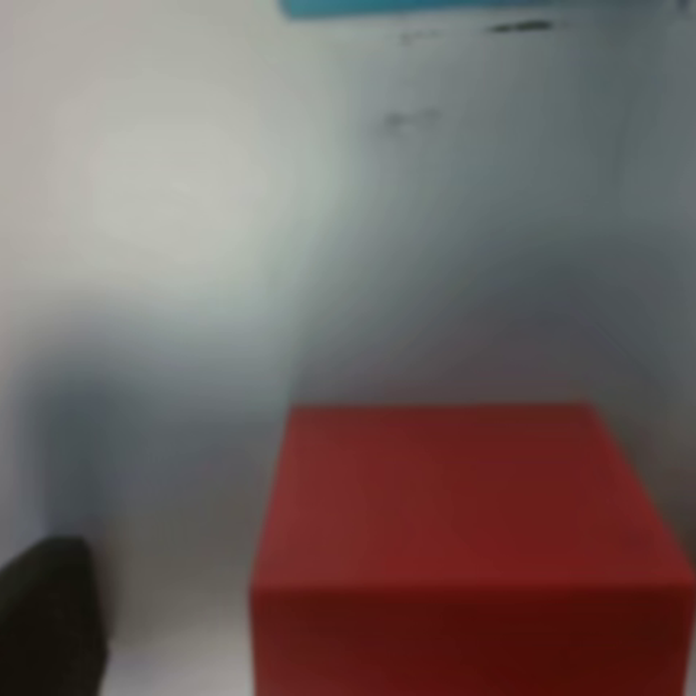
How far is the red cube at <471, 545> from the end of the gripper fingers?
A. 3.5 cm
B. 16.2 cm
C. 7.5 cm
A. 3.5 cm
